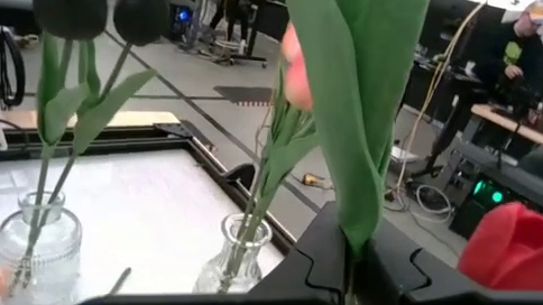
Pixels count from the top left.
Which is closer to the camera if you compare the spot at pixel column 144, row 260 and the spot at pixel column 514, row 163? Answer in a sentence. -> The spot at pixel column 144, row 260 is closer to the camera.
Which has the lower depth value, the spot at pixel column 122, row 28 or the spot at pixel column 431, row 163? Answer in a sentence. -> It looks like the spot at pixel column 122, row 28 is nearer.
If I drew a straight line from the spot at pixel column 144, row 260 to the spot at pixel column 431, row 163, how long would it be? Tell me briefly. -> ~3.21 m
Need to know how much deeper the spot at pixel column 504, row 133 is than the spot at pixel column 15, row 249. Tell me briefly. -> Estimated 2.14 m.
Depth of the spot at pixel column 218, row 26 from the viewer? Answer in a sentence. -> It's roughly 5.04 m from the lens.
